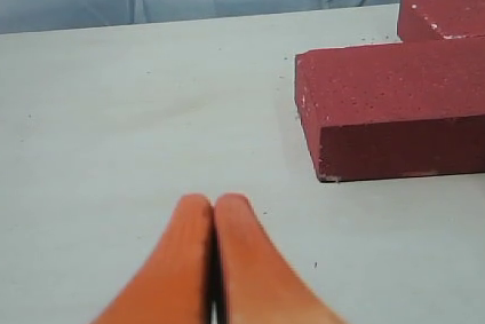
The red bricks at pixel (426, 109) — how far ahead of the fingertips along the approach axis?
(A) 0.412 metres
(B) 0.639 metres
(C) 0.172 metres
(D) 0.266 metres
D
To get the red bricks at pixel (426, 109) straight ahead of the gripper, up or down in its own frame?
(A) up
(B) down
B
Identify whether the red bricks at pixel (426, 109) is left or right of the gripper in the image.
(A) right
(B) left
A
